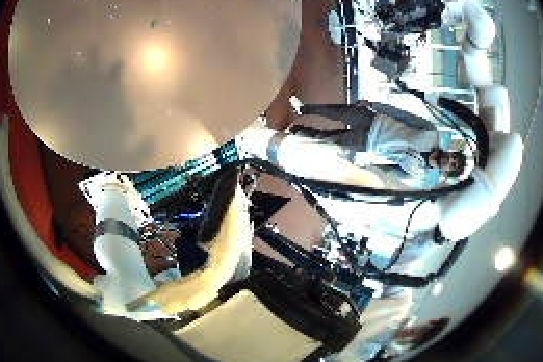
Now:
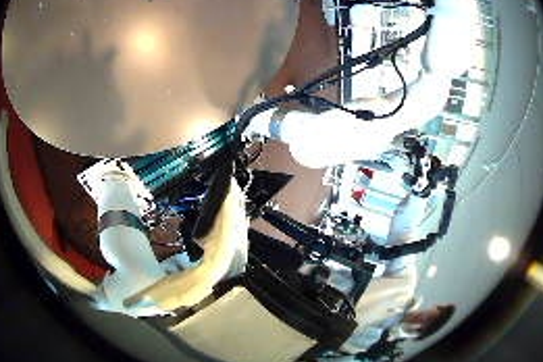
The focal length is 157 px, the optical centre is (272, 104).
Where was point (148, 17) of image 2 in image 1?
[150, 42]
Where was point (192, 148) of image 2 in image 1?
[191, 167]
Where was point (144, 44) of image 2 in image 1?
[146, 67]
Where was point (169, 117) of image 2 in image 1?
[169, 137]
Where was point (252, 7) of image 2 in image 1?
[254, 32]
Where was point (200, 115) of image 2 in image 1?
[200, 136]
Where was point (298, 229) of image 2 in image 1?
[297, 252]
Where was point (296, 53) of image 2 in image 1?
[302, 72]
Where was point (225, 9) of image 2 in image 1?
[227, 34]
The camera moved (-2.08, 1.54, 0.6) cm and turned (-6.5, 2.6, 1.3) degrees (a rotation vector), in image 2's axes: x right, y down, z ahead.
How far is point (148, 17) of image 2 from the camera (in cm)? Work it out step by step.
Same point in image 1: (150, 42)
Lens distortion: too large to triangulate
Estimated depth ≈ 20.7 cm
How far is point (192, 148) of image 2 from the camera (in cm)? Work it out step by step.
Same point in image 1: (191, 167)
Lens distortion: too large to triangulate
Estimated depth ≈ 38.3 cm
